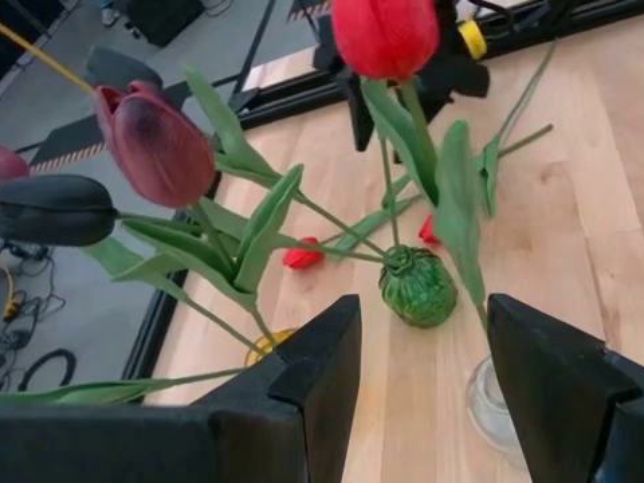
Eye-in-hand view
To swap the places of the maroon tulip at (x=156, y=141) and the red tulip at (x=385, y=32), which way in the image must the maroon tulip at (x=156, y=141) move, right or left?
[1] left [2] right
2
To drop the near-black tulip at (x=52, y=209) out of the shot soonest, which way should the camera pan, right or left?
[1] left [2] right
2
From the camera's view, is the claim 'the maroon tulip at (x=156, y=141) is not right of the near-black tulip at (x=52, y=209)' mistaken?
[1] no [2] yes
2
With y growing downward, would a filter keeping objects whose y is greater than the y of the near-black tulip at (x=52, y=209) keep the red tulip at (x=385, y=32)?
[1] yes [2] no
2
